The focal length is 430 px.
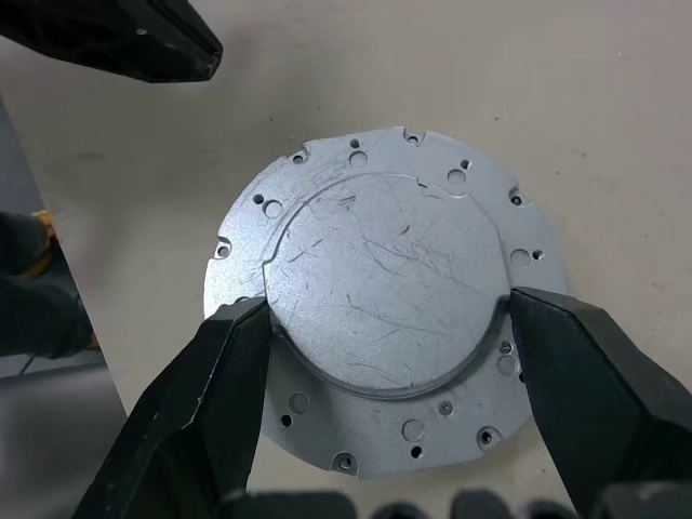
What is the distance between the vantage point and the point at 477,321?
9.7cm

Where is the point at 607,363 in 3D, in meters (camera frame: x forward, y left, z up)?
(0.066, -0.042, -0.016)

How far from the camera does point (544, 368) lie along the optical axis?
0.084m

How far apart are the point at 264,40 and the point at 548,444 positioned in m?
0.179

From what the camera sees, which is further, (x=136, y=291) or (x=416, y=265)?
(x=136, y=291)

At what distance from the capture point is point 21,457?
19.5 cm

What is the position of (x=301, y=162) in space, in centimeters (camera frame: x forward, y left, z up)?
(11.5, 1.1, 2.6)

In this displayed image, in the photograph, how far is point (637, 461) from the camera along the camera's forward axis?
0.061 meters

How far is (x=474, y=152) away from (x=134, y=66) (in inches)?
3.63

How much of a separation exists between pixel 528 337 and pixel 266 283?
6.0cm

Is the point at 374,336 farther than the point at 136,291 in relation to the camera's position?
No

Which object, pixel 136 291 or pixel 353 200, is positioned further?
pixel 136 291

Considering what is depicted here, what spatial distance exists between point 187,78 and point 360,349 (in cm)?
8.5

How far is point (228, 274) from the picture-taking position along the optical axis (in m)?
0.106

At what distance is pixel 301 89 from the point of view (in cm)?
17.5

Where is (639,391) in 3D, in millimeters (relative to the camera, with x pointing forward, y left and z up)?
(61, -43, -19)

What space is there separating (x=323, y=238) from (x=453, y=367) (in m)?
0.042

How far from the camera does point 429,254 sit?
10.0 centimetres

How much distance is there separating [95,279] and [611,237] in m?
0.189

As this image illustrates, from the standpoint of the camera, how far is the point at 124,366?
0.151 meters

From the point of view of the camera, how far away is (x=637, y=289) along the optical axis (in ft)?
0.469
